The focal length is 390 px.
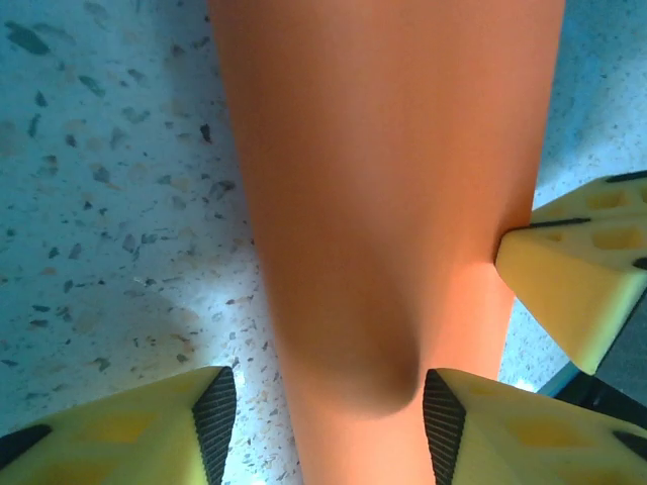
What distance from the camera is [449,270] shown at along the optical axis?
9.3 centimetres

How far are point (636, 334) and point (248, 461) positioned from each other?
113 mm

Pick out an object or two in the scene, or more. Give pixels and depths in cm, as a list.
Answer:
- paper (384, 181): 7.2 cm

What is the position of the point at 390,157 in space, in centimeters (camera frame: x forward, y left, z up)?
(7.0, -1.2, 1.5)

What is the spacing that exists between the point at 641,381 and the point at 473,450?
0.205ft

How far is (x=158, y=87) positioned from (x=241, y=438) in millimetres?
99

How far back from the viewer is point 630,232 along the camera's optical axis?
0.328 ft

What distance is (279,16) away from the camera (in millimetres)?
55

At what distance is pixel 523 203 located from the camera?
0.10 m

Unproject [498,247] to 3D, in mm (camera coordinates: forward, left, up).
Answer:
(110, -49, -1)

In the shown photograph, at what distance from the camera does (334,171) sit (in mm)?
67

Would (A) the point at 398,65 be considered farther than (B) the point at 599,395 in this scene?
No

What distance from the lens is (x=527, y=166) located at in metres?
0.10

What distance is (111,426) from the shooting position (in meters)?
0.07

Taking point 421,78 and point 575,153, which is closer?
point 421,78

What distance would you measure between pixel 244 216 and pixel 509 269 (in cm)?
7.6

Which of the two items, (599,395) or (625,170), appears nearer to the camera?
(625,170)

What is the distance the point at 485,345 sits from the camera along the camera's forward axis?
0.397 ft
